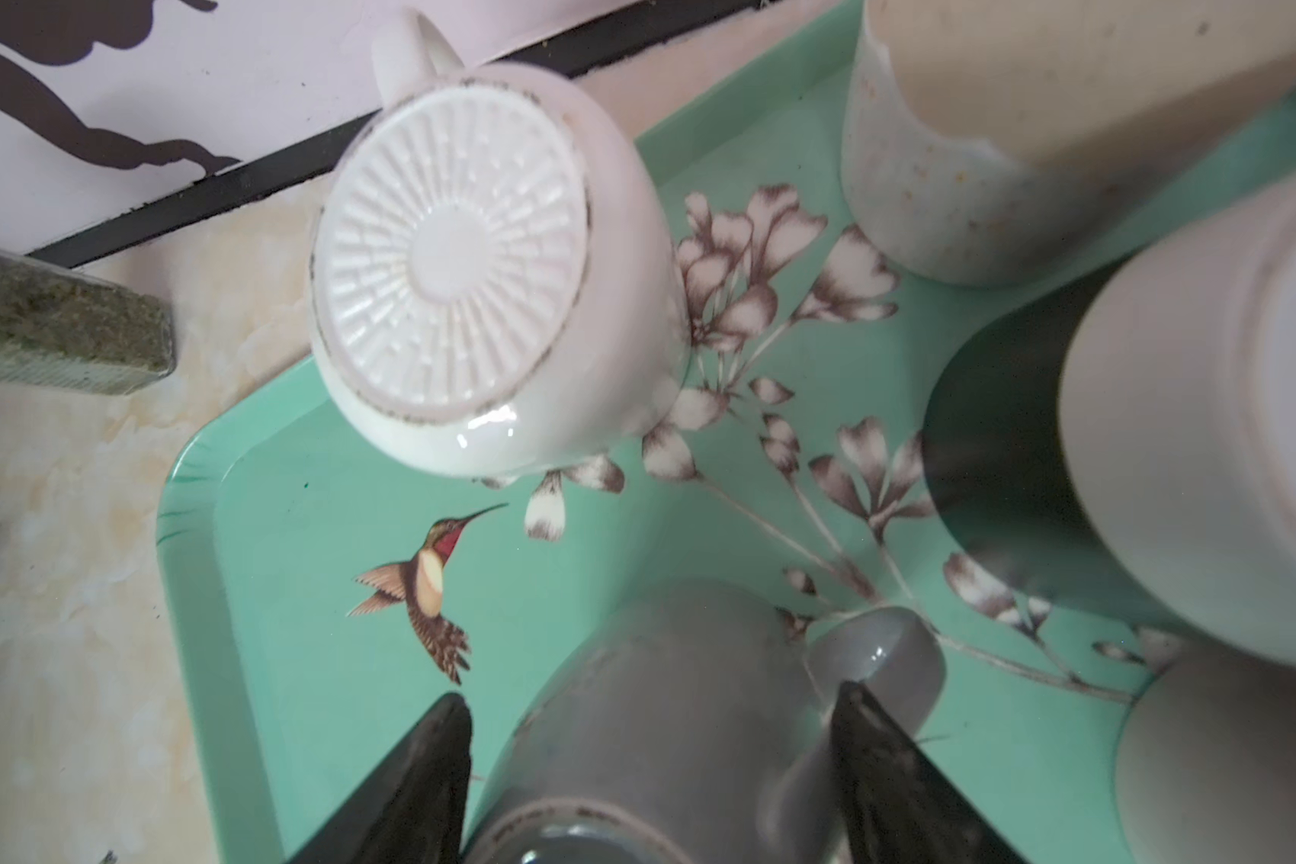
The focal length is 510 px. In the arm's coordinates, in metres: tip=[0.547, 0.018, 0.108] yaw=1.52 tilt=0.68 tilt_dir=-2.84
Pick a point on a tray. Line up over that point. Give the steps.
Tray: pixel (290, 507)
Where the gripper would land: (711, 619)
Error right in the picture ≈ -0.189 m
Error up in the picture ≈ 0.038 m
Picture right, in the arm's axes = (cos(yaw), sin(yaw)) = (cos(1.52), sin(1.52)) = (0.051, 0.999)
Picture up, in the arm's axes = (-sin(yaw), cos(yaw)) = (-0.999, 0.051)
Move = error right × picture right + error up × picture up = -0.189 × (0.051, 0.999) + 0.038 × (-0.999, 0.051) = (-0.048, -0.187) m
Target = tip + move = (0.547, 0.018) + (-0.048, -0.187) = (0.499, -0.169) m
Length of the move = √((-0.048)² + (-0.187)²) = 0.193 m
Lined up before the move (within 0.02 m)? 0.193 ≥ 0.02, so no
